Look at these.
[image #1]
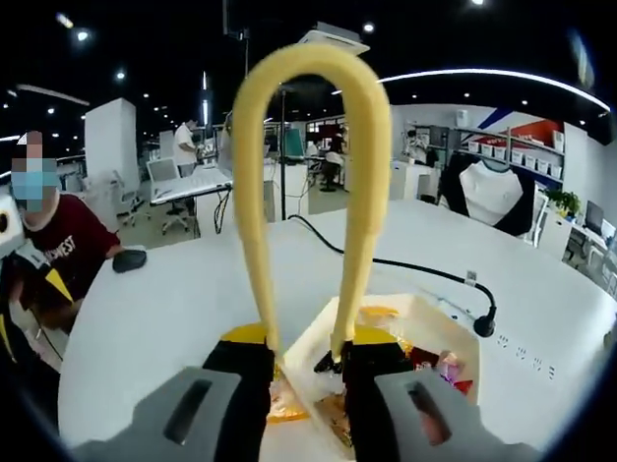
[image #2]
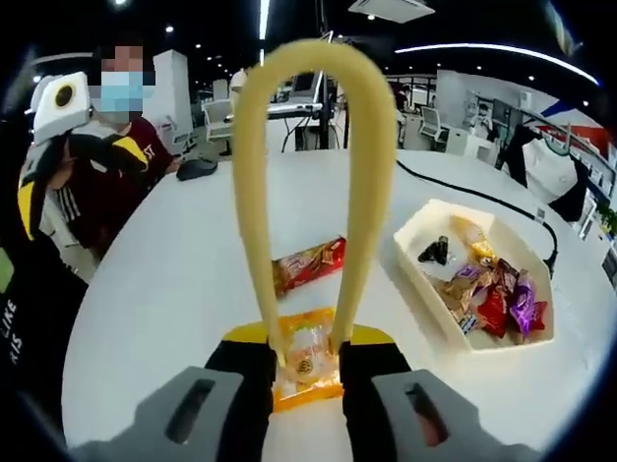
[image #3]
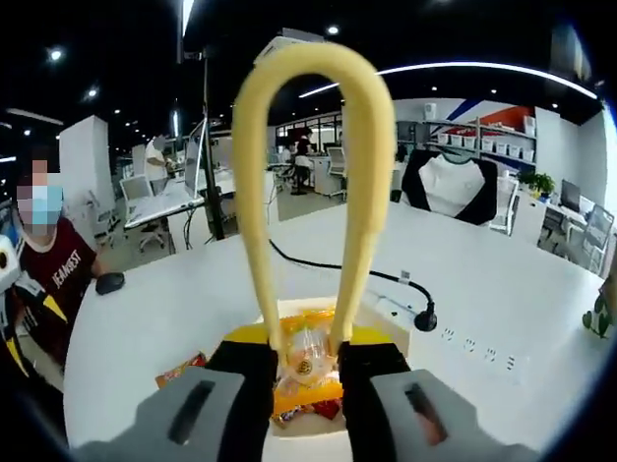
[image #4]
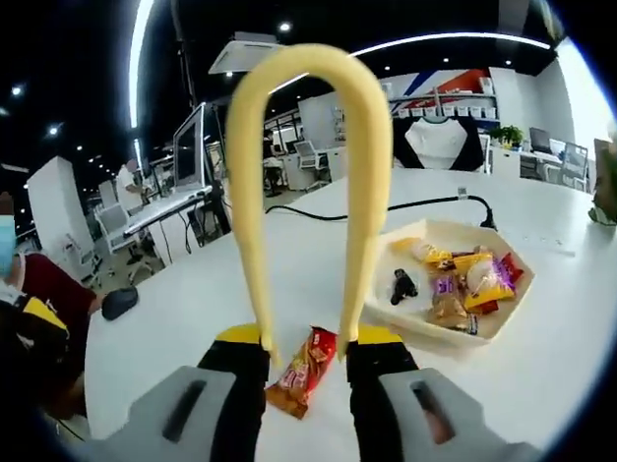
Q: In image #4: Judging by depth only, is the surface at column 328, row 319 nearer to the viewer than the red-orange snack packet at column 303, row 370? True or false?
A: False
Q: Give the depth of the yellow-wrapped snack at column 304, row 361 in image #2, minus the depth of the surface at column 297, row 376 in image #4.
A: -0.04 metres
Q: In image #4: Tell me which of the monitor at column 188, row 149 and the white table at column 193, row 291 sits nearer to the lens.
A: The white table
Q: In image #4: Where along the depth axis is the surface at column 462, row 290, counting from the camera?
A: 0.14 metres
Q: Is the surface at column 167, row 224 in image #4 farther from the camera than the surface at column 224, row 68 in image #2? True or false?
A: False
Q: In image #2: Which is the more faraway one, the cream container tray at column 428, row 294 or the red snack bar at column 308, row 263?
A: The red snack bar
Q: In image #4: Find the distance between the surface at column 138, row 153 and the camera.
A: 3.33 metres
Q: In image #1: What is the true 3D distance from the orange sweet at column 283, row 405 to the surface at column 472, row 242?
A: 0.59 metres
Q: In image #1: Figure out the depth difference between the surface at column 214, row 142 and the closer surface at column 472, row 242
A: 3.39 metres
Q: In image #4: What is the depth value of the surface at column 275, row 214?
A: 0.56 metres
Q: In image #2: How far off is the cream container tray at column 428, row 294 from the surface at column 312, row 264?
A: 0.09 metres
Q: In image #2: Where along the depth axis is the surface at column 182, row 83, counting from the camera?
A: 3.02 metres
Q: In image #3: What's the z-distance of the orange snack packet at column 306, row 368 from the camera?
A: 0.09 metres
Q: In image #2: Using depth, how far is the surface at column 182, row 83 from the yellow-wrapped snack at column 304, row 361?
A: 5.22 metres
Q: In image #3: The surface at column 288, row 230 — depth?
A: 0.61 metres
